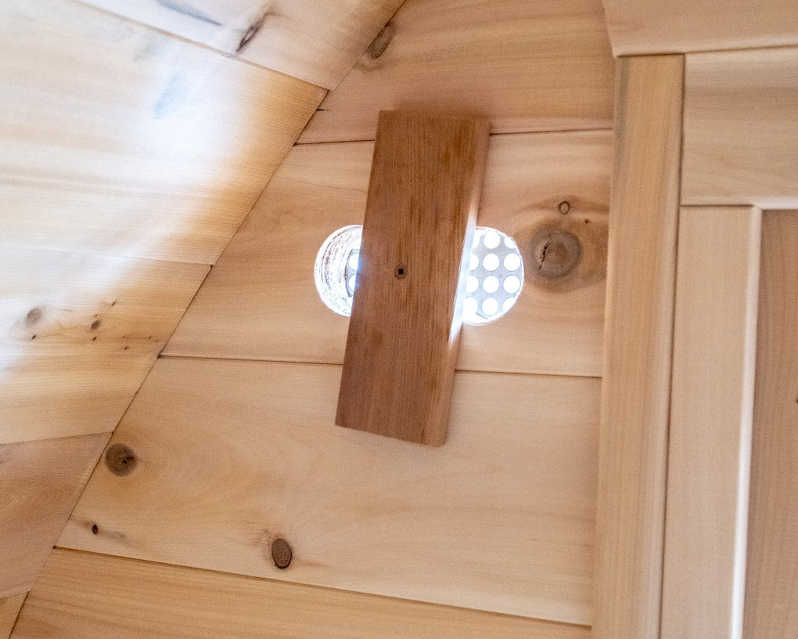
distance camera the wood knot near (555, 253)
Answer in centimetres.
88.6
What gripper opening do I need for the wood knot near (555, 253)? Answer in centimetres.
3.5
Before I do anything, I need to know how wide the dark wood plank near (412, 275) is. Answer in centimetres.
7.0
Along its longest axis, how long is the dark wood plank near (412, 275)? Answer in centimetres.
22.1
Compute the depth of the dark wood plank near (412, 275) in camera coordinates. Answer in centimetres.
88.7
